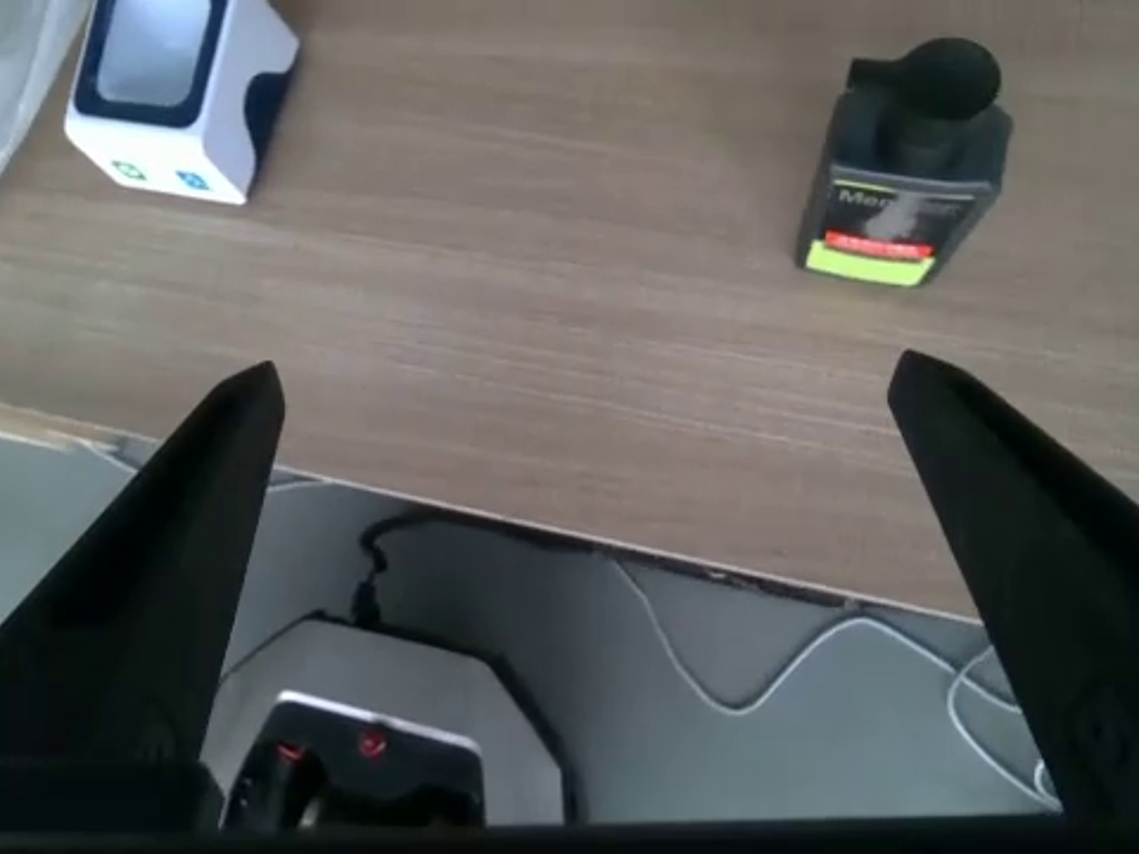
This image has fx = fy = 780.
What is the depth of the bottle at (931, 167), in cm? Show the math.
Actual span: about 6.1 cm
Edge pixels: (826, 137), (1000, 187)
Span in pixels = sqrt((1000 - 826)^2 + (187 - 137)^2) = 181 px
Distance from the camera = focal length * actual span / span in pixels = 780 * 6.1 / 181 = 26.3 cm
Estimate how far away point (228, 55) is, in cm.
41.3
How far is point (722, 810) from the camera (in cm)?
100.4
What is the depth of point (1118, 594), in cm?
7.7
